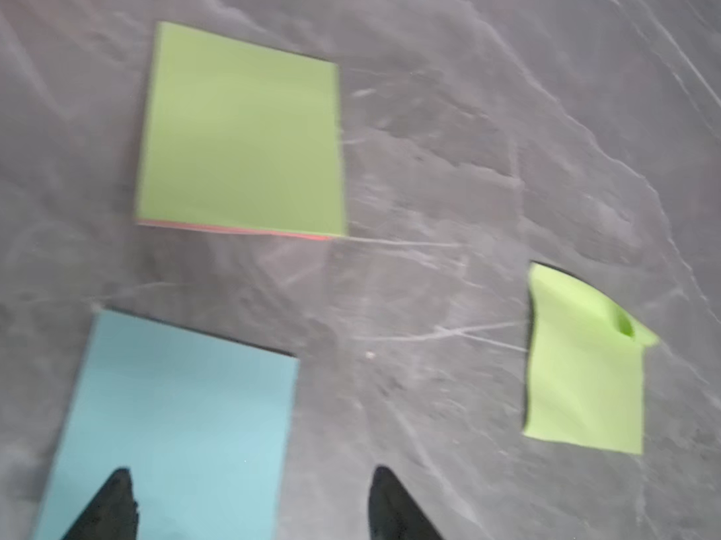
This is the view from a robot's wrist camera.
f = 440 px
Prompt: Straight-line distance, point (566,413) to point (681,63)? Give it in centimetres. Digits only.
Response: 22.0

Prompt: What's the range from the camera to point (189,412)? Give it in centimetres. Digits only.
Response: 15.0

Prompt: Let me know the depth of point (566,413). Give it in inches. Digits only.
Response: 9.3

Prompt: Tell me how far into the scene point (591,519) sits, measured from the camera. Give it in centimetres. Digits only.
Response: 23.9

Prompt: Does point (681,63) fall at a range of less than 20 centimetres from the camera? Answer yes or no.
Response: No

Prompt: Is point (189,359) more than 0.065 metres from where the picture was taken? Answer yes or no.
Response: Yes

